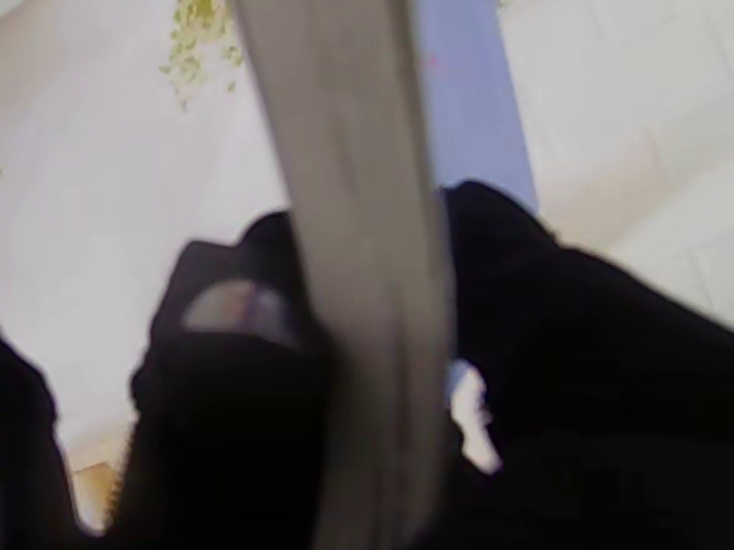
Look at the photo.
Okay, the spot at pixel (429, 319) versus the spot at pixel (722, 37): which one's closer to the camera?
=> The spot at pixel (429, 319) is closer to the camera.
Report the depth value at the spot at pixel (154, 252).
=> The depth is 531 millimeters.
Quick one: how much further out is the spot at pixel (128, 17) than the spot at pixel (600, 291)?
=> 394 millimeters farther.
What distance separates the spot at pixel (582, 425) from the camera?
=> Approximately 73 millimeters.
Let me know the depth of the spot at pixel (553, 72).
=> 521 millimeters.
